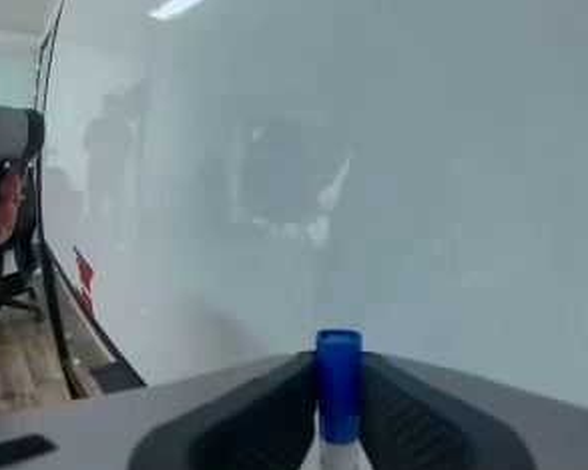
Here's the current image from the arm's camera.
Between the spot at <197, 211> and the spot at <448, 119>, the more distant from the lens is the spot at <197, 211>.
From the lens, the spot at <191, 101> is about 22.3cm away.
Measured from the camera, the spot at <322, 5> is 13.6cm away.
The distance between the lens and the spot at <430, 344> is 12.7cm.
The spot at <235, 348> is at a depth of 22.5cm.
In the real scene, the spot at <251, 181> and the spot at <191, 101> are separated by 9.6cm, point to point.
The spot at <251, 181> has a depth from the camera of 18.8cm.
